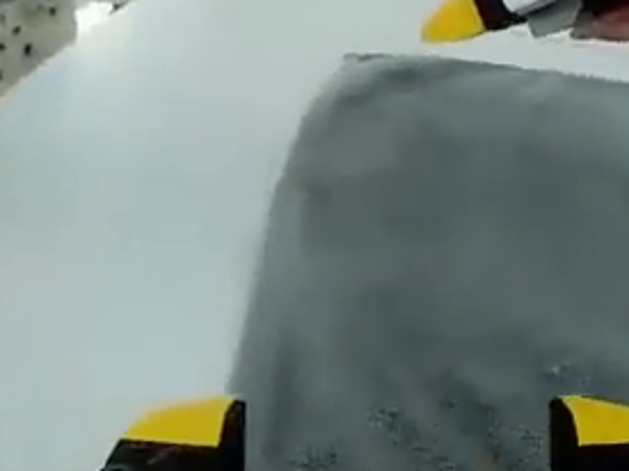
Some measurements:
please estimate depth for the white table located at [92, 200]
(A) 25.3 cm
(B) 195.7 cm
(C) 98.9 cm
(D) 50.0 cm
A
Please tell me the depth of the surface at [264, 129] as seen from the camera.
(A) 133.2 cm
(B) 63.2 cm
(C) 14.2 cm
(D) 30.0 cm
D
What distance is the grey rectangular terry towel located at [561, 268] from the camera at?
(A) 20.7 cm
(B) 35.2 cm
A
